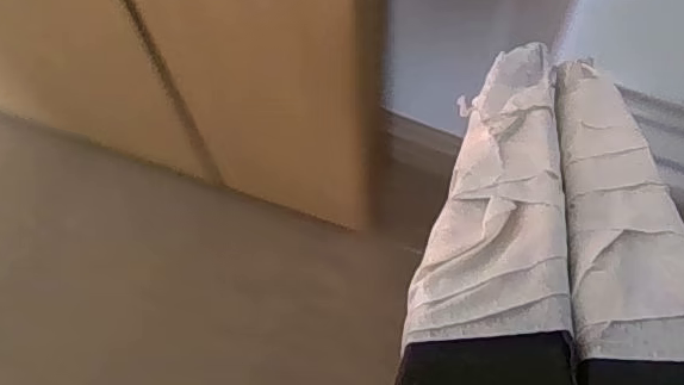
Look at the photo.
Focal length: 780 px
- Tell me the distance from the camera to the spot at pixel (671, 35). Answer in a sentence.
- Its depth is about 79.8 centimeters.
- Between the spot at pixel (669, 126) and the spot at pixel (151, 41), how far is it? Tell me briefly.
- Somewhere around 52.0 centimeters.
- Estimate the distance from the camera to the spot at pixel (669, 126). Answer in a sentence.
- The camera is 77.4 centimeters from the spot at pixel (669, 126).
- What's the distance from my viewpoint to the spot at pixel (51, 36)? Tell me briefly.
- Around 61.1 centimeters.
